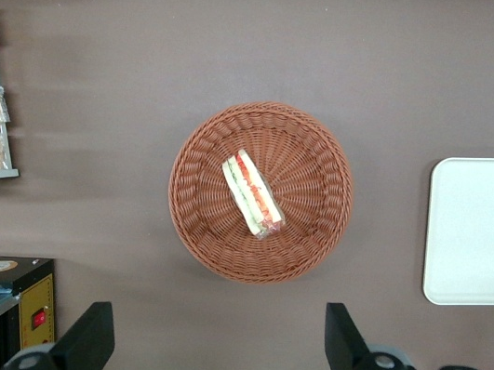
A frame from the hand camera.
Compared to 1.2 in, is the sandwich near (251,192) wider?
yes

Depth reading at the basket near (201,217) in inches?
around 24.5 in

the basket near (201,217) how wide
Give it in inches.
around 11.6 in

In terms of distance to the camera, which is greater: the sandwich near (251,192) or the tray near (488,230)?
the tray

How far apart are the tray near (488,230) and the basket near (201,217) in real space, point to point in inches?
around 20.1 in

